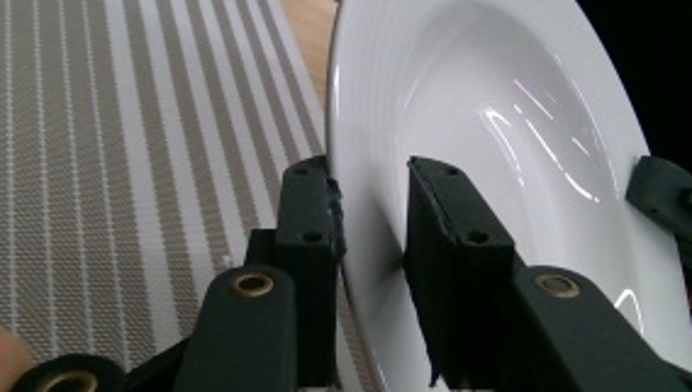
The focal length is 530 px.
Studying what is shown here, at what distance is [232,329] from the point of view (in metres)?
0.06

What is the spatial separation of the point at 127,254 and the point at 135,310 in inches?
0.98

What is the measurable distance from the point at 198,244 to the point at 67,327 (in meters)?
0.07

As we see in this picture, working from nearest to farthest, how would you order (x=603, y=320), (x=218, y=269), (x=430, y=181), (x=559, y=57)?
(x=603, y=320)
(x=430, y=181)
(x=559, y=57)
(x=218, y=269)

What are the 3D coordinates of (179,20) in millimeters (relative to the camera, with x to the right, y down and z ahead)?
(-106, -112, 326)

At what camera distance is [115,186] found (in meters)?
0.23

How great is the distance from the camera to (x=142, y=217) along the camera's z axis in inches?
9.27

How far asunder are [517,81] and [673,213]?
8.9cm

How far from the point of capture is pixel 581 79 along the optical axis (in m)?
0.22

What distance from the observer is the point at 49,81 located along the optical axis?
0.787 ft

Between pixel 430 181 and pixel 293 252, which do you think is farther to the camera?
pixel 430 181

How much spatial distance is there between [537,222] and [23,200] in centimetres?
20.1

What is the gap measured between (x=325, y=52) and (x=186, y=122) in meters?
0.18

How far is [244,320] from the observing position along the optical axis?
0.208 ft

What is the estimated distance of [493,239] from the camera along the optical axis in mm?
78

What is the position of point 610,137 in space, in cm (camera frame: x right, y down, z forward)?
(10.9, -2.4, 22.1)

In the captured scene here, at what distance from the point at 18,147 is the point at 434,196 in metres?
0.20

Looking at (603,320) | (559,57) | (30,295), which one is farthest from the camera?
(559,57)

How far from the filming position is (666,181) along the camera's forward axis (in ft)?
0.74

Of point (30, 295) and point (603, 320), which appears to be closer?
point (603, 320)

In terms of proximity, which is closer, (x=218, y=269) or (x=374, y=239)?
(x=374, y=239)

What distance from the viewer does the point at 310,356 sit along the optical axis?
0.265ft

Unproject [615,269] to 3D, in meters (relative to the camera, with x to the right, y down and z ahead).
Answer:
(0.106, 0.029, 0.213)
